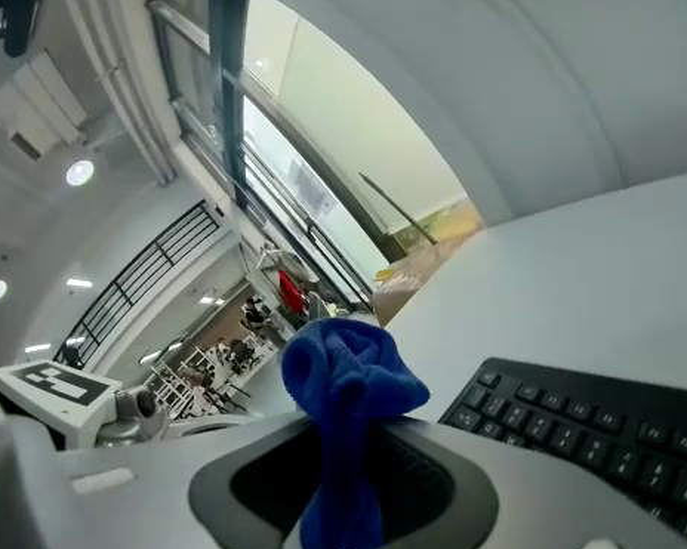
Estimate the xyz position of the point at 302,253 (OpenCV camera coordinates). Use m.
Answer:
(-0.550, -0.285, 3.025)

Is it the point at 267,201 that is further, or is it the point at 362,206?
the point at 267,201

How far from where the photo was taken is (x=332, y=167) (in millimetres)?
1475

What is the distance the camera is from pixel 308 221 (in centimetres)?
219.5

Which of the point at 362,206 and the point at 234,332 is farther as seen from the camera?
the point at 234,332

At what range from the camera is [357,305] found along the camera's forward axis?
9.394 feet

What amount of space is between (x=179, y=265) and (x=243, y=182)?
2.57 m

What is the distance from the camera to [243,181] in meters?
2.89

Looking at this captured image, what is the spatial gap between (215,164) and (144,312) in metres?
3.20

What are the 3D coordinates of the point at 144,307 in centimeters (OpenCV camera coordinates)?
(-402.2, 55.3, 364.7)

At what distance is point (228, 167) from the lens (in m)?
2.66

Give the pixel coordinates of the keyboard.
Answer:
(643, 453)

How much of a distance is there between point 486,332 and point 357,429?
0.21 metres

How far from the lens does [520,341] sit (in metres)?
0.18

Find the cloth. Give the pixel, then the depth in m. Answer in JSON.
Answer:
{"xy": [345, 372], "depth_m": 0.088}

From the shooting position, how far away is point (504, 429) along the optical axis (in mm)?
105

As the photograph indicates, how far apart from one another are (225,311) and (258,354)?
1.21 meters

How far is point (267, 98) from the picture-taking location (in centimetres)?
138.0

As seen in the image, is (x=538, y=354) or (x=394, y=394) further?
(x=538, y=354)
